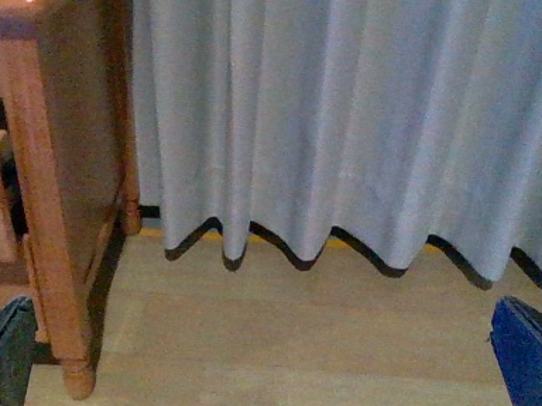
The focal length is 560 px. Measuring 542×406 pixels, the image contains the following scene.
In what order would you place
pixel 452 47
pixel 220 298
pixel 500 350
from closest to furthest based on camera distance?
1. pixel 500 350
2. pixel 452 47
3. pixel 220 298

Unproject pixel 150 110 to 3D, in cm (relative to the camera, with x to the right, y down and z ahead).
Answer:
(-19.0, -14.5, 86.5)

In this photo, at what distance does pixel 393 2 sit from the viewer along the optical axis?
740 millimetres

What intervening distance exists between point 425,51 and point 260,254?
435 mm

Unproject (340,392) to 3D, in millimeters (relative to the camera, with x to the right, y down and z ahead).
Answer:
(90, 250, 757)

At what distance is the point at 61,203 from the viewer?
510mm

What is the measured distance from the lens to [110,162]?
72.7 centimetres

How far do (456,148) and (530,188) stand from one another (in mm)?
133

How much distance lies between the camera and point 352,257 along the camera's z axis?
1006 mm

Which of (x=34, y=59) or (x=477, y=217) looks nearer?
(x=34, y=59)

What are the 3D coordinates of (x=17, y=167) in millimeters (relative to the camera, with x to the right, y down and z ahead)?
(-228, -32, 485)

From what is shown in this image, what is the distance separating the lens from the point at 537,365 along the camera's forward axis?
9.4 cm

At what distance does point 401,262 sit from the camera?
0.927 m

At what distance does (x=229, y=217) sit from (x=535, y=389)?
83.0 cm

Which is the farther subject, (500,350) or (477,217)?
(477,217)

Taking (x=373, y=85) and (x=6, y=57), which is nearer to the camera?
(x=6, y=57)

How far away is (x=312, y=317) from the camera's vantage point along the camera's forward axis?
87.5cm

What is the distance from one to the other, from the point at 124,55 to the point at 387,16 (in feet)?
1.180

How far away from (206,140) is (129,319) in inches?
11.87

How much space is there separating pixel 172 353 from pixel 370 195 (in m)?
0.397

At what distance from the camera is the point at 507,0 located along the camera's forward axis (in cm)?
74.5

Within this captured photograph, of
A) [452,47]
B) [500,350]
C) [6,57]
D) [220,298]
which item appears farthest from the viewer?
[220,298]

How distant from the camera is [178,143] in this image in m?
0.836
